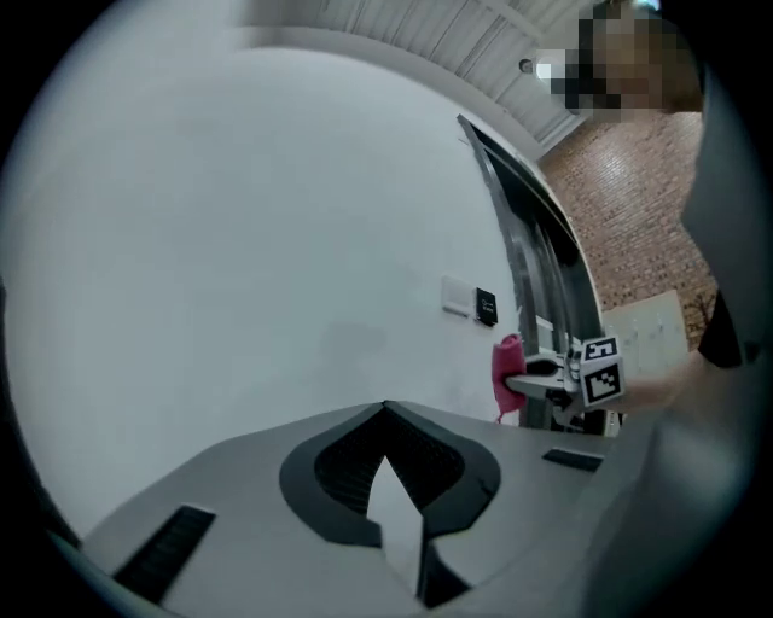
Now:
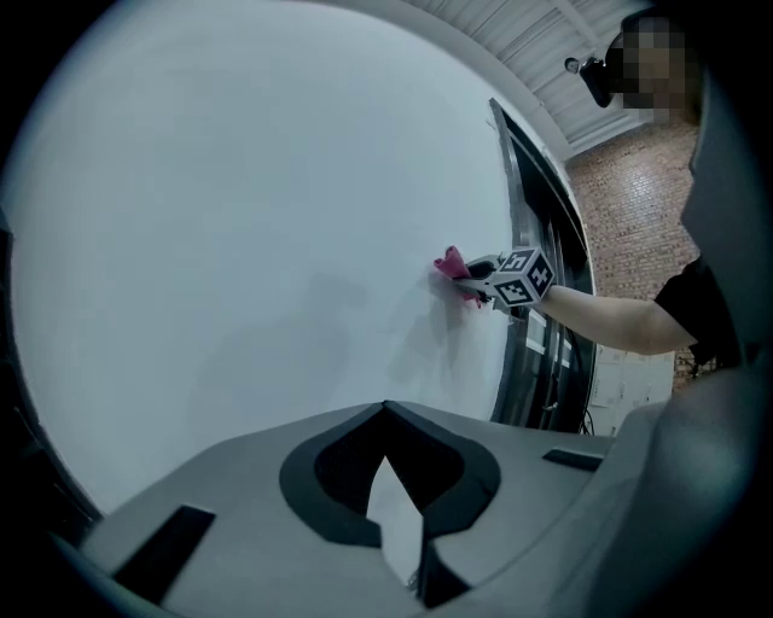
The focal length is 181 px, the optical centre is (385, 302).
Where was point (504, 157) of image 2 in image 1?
[482, 170]
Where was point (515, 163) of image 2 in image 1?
[493, 173]
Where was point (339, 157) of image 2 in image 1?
[316, 197]
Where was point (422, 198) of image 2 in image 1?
[408, 228]
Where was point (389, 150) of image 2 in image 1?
[367, 182]
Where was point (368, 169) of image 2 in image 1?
[348, 206]
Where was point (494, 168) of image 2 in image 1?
[474, 182]
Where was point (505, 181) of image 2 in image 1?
[488, 194]
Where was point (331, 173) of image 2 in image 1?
[309, 216]
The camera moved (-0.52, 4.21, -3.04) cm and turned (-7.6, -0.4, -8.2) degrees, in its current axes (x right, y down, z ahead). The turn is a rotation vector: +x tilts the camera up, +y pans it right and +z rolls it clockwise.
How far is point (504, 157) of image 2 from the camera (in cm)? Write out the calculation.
Same point in image 1: (482, 170)
Lens distortion: too large to triangulate
Depth by eye ≈ 72.7 cm
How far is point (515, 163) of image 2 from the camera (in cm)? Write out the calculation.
Same point in image 1: (493, 173)
Lens distortion: too large to triangulate
Depth by eye ≈ 70.0 cm
